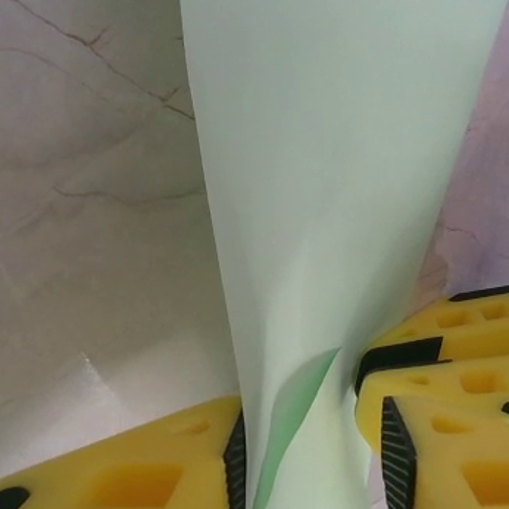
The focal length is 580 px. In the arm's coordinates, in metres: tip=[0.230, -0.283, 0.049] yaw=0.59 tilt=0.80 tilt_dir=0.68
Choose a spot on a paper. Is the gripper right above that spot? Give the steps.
Paper: pixel (342, 12)
Going straight down, the gripper lands at: (200, 341)
Error right in the image ≈ 0.037 m
Error up in the image ≈ 0.059 m
Image right, in the arm's axes = (cos(yaw), sin(yaw)) = (cos(0.59), sin(0.59)) = (0.831, 0.556)
Image up, in the arm's axes = (-sin(yaw), cos(yaw)) = (-0.556, 0.831)
Move = error right × image right + error up × image up = 0.037 × (0.831, 0.556) + 0.059 × (-0.556, 0.831) = (-0.002, 0.070) m
Goal = tip + move = (0.230, -0.283) + (-0.002, 0.070) = (0.228, -0.213) m
Distance to move = √((-0.002)² + 0.070²) = 0.070 m
Lined up (within 0.02 m)? 0.070 ≥ 0.02, so no
